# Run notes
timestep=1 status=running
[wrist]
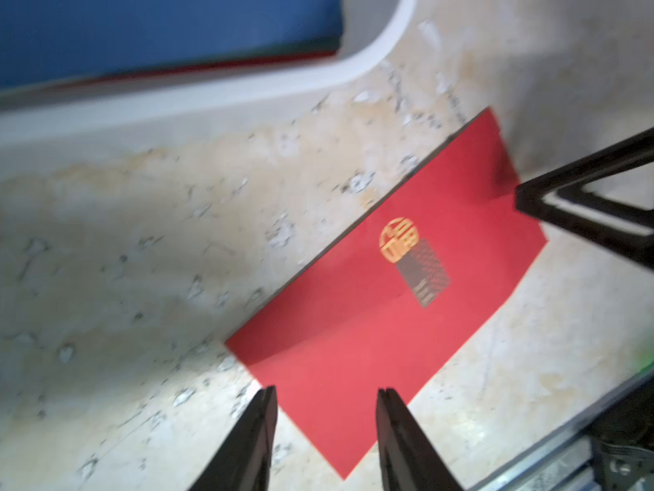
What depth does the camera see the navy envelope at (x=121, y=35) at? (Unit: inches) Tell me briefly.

Approximately 4.1 in.

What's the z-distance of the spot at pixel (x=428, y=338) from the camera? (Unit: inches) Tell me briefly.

Roughly 7.1 in from the viewpoint.

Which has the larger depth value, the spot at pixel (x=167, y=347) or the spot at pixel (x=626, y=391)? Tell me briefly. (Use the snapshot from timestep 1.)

That's the spot at pixel (x=626, y=391).

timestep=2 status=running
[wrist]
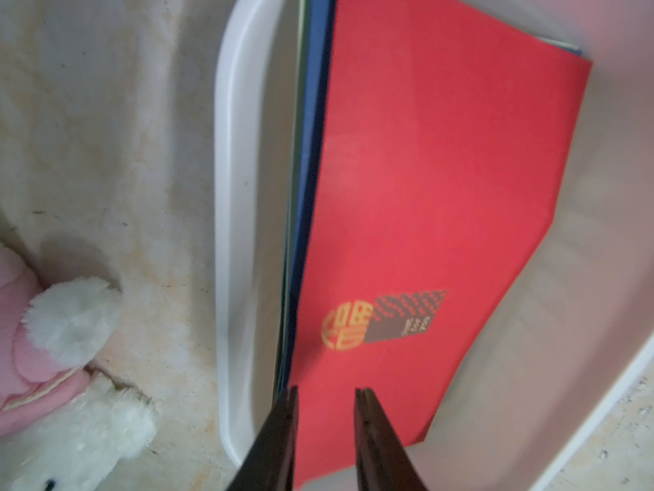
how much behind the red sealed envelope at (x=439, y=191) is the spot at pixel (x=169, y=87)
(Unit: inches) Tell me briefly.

That's about 1.9 in.

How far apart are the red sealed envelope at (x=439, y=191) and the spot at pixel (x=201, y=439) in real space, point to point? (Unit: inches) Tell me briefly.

I'd say 11.9 in.

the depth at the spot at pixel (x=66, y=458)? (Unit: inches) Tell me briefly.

7.9 in or so.

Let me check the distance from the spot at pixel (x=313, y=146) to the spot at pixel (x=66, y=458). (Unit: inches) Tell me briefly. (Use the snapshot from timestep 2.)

That's roughly 10.9 in.

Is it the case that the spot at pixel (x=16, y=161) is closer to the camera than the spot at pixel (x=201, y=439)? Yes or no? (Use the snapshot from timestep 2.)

Yes

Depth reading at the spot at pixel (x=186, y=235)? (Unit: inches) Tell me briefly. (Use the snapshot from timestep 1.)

Looks like 5.3 in.

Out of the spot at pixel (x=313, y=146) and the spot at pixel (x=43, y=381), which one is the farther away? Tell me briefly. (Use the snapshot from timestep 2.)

That's the spot at pixel (x=43, y=381).

